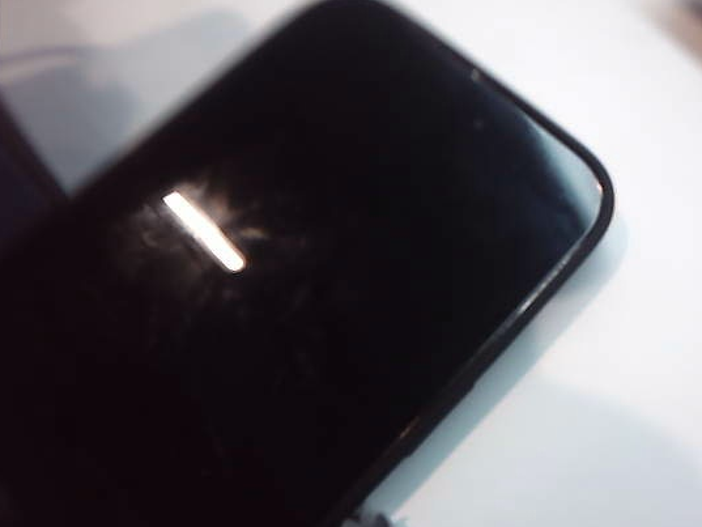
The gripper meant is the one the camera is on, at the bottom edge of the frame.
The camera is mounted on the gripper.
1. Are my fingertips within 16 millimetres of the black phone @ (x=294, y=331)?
Nope
